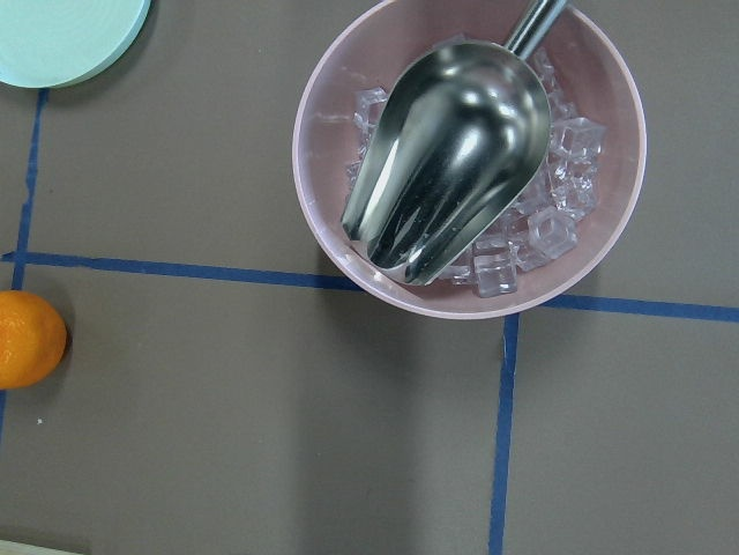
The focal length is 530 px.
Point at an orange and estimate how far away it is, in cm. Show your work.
Pixel: (25, 339)
Edges: (35, 294), (35, 383)
Size in the image = 383 − 294 = 89 px
Real size ≈ 6.8 cm
Depth = focal length × real size ÷ size in the image = 530 × 6.8 ÷ 89 = 40.5 cm
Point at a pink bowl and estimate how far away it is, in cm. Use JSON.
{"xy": [346, 69], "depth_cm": 34.2}
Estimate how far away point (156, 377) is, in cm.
42.2
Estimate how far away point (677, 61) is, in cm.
38.5
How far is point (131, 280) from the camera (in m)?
0.431
